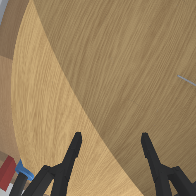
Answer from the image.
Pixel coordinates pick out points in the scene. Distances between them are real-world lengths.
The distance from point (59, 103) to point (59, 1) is 18 centimeters.
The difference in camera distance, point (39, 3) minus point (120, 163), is -14 centimeters.
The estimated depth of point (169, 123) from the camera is 21 centimeters.
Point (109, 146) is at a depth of 25 centimeters.
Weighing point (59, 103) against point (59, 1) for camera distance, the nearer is point (59, 1).
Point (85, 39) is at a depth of 16 centimeters.
